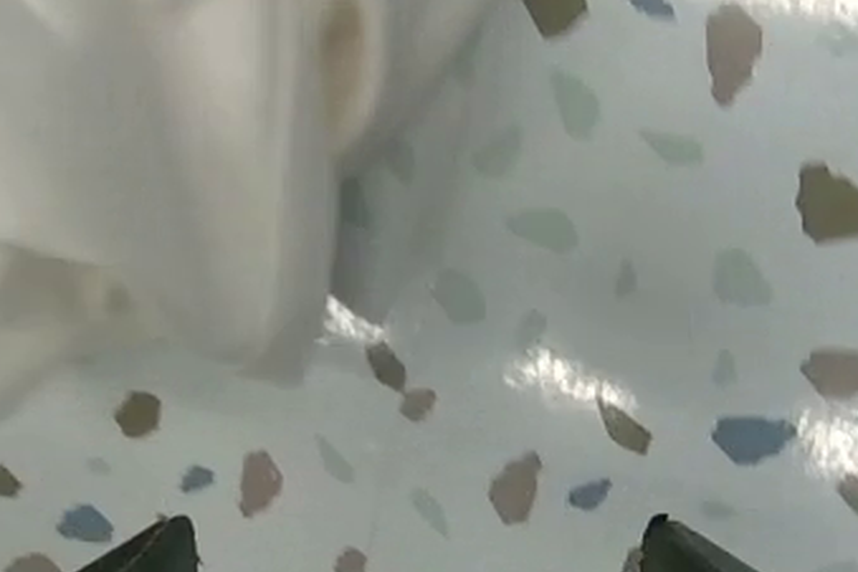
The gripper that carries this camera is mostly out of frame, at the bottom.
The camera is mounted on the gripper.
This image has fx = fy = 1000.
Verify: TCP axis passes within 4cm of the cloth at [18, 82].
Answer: Nope
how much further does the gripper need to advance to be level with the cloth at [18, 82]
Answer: 6.2cm
